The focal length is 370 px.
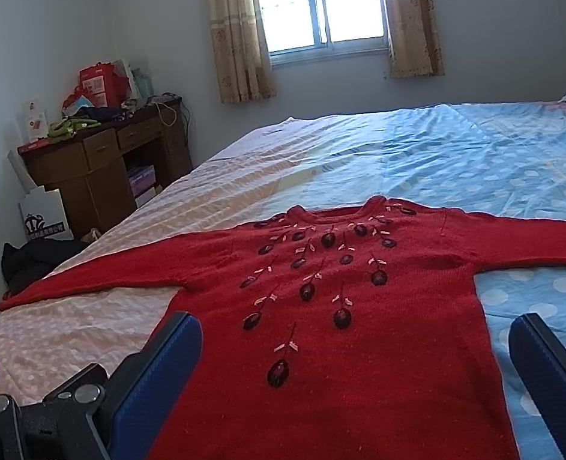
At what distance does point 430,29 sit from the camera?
72.52 inches

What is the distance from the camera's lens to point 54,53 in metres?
1.869

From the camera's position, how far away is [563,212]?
450mm

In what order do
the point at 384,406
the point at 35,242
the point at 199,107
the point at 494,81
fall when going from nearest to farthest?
the point at 384,406, the point at 35,242, the point at 494,81, the point at 199,107

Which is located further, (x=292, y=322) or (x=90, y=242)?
(x=90, y=242)

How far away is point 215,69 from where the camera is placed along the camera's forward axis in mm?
2385

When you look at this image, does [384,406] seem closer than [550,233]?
Yes

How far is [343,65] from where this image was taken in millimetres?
2182

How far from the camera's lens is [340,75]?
2.212 meters

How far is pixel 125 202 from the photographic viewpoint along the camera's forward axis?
6.435 feet

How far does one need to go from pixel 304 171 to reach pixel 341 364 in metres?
0.586

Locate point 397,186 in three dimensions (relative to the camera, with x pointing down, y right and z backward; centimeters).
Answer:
(-8.2, 21.5, -67.9)

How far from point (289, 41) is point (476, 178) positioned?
6.636 ft

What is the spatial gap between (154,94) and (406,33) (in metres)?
1.812

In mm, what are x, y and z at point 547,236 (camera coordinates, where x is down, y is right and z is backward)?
(13, 349, -409)

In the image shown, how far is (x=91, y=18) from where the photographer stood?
2.121 metres

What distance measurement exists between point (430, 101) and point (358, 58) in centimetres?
53.0

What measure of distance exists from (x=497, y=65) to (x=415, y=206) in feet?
6.366

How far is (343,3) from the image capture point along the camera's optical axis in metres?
2.074

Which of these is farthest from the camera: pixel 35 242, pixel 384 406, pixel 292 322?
pixel 35 242

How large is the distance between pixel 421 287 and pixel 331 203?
12.27 inches

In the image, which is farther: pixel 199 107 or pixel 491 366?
pixel 199 107

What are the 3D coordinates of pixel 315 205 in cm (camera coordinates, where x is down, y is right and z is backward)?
(-4.4, 5.8, -67.3)
